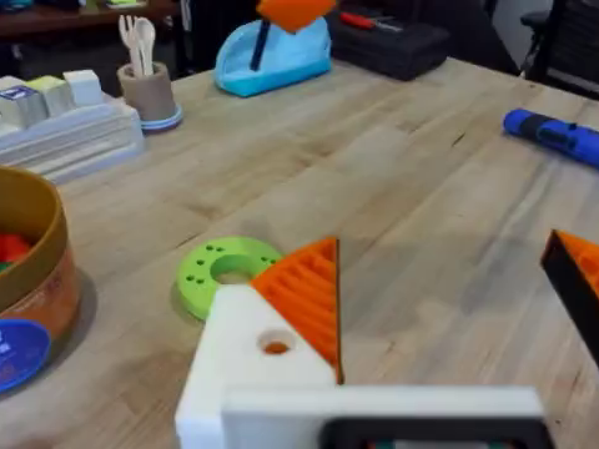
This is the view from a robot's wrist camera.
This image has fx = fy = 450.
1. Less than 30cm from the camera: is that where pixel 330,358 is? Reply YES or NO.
YES
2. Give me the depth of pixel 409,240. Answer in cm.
Approximately 44.8cm
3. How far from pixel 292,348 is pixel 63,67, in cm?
Approximately 280.6cm
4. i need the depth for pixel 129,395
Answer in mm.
Approximately 307mm
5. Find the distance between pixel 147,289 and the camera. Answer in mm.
Approximately 382mm
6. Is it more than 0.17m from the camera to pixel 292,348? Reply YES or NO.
NO
